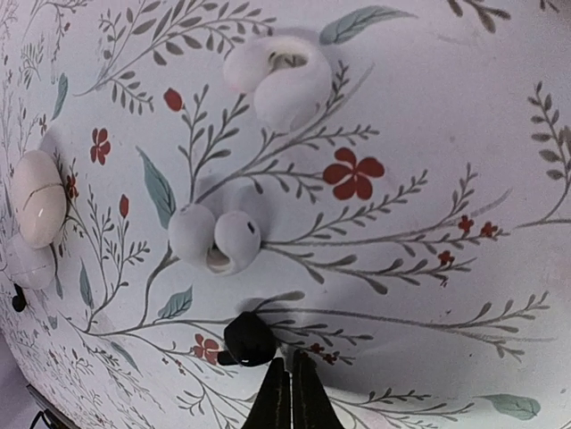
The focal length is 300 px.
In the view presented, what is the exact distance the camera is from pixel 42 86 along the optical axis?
127 millimetres

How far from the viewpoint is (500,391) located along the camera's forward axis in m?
0.068

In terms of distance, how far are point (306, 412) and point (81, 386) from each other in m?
0.261

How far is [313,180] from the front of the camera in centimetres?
7.9

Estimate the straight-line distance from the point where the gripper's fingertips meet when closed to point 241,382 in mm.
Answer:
29

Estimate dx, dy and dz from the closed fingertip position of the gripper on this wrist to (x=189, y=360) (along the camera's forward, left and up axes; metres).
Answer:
(0.024, 0.044, -0.012)

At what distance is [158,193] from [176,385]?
96 millimetres

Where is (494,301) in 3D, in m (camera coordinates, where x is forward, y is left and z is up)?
(0.066, -0.055, -0.024)

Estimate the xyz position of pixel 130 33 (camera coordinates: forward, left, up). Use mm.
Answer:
(93, 60, 69)

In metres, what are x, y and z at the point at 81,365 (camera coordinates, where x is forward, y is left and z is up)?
(0.183, 0.163, -0.122)

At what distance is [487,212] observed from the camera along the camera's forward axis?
63mm

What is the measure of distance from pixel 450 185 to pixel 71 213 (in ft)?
0.541

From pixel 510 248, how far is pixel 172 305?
0.117 meters

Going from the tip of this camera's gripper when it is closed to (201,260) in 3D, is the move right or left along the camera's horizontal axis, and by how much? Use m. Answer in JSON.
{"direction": "left", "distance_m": 0.027}

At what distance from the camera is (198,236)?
83 millimetres

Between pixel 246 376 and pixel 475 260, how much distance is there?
90mm

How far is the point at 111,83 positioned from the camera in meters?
0.101

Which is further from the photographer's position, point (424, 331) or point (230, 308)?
point (230, 308)

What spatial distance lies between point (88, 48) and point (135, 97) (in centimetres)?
4.7

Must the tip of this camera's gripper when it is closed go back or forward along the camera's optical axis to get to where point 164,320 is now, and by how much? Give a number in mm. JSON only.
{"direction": "forward", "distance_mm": 24}

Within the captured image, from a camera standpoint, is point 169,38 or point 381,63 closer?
point 381,63

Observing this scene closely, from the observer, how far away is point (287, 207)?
0.083 m

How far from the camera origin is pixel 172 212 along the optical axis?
0.330 feet

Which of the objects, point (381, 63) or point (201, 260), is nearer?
point (381, 63)

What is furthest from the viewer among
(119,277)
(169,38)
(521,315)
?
(119,277)

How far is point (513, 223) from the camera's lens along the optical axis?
60mm

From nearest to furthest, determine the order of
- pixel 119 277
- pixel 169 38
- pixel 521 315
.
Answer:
pixel 521 315
pixel 169 38
pixel 119 277
